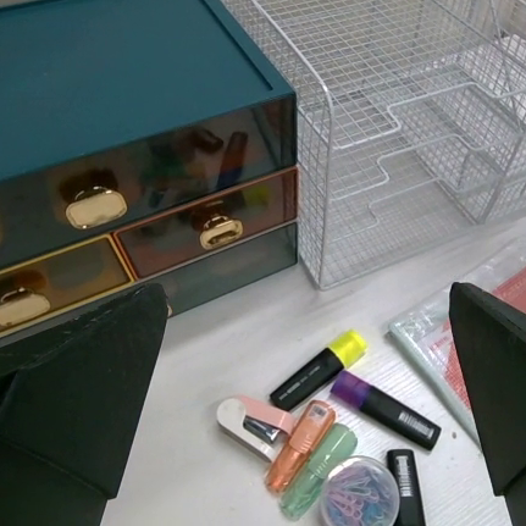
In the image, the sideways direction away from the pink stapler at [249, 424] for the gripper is right.
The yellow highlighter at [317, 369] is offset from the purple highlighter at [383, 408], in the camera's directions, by 6 cm left, 3 cm up and 2 cm forward.
